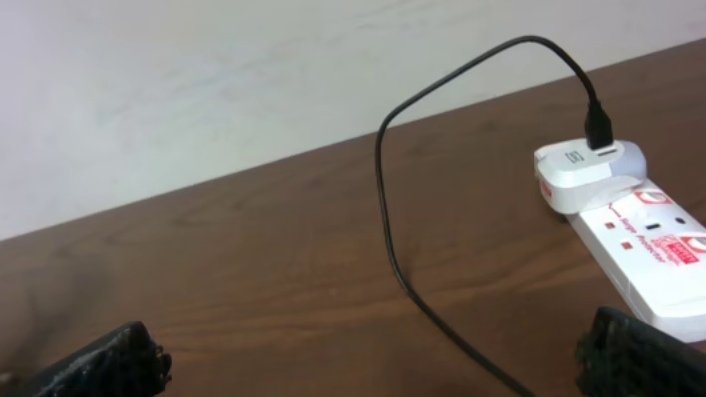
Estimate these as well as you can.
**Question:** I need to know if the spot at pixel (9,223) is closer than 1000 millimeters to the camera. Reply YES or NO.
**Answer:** YES

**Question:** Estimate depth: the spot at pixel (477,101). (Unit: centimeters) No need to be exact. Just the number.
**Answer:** 58

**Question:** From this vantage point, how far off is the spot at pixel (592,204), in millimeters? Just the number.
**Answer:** 308

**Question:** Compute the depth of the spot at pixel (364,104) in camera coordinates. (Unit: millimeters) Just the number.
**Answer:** 582

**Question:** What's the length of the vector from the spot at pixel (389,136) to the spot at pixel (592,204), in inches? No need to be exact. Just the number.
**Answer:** 12

